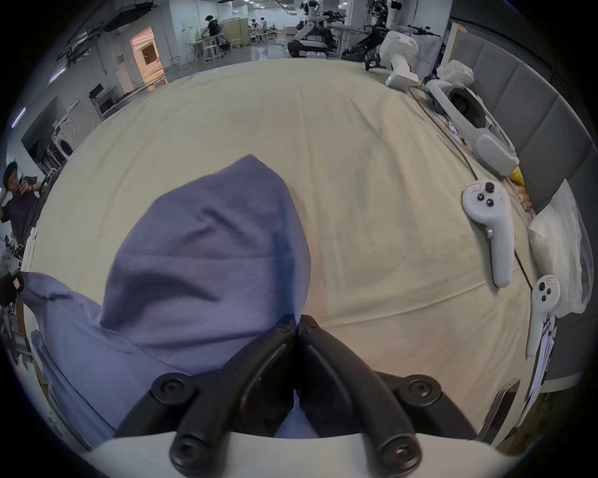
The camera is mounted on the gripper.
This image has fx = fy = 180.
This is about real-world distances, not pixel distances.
The point at (332,133) and the point at (250,364) are 23 cm apart.
In the depth comparison of the point at (363,133) and the point at (351,185), the closer one is the point at (351,185).
The point at (250,364) sits 6 cm from the camera.
In camera coordinates, the point at (440,228) has a depth of 14 cm.
